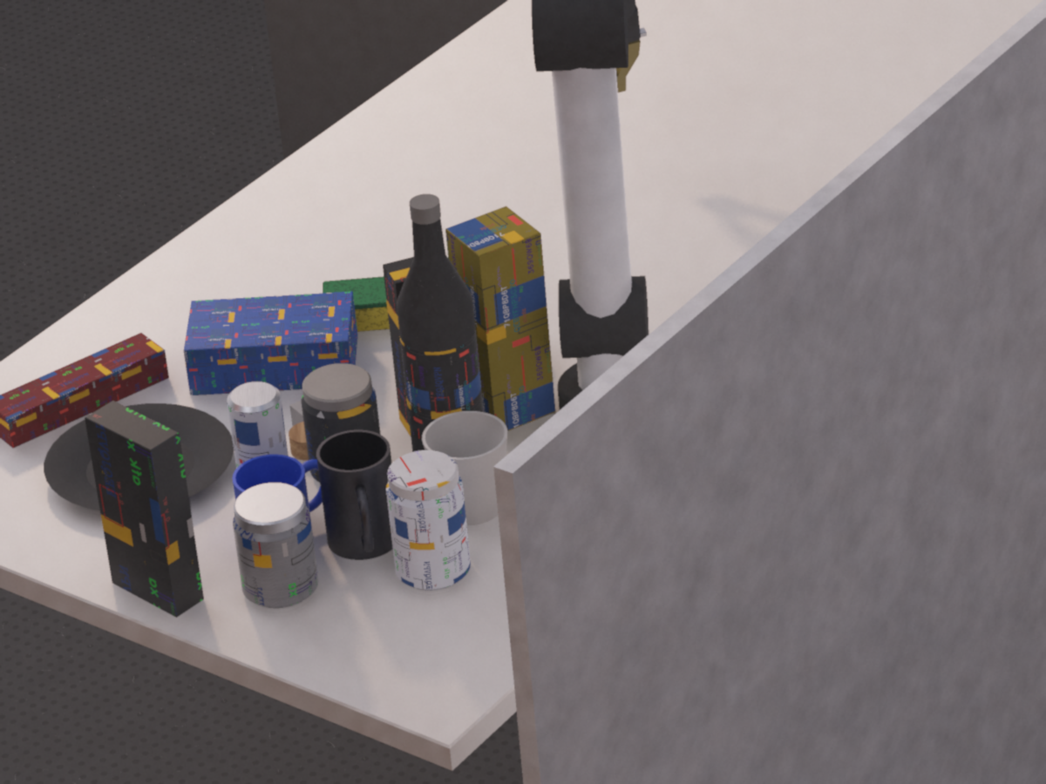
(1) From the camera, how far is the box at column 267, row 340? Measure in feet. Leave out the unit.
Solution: 12.8
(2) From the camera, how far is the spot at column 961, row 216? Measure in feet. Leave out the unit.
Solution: 12.2
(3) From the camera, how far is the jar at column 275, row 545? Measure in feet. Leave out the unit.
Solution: 11.6
